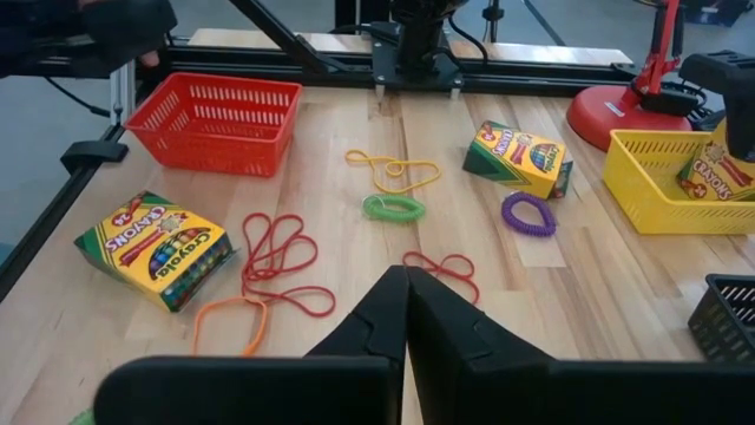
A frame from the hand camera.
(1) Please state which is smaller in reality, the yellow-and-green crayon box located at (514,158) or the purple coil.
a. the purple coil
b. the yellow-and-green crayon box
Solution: a
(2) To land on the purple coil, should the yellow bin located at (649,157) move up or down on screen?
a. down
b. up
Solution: a
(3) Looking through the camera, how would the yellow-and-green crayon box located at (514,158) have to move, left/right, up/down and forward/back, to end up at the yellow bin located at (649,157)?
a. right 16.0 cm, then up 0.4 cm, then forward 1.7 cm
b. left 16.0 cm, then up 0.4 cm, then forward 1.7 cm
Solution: a
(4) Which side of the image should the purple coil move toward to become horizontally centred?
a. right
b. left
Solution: b
